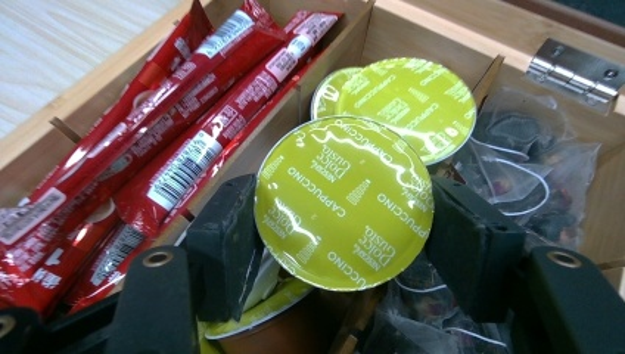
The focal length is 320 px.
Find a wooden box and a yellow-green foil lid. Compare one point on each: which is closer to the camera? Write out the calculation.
Wooden box: pixel (454, 33), depth: about 15.7 cm
Yellow-green foil lid: pixel (344, 207), depth: about 8.7 cm
Depths: 8.7 < 15.7
Answer: yellow-green foil lid
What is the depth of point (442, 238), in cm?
8.4
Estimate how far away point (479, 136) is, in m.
0.145
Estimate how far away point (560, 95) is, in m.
0.146
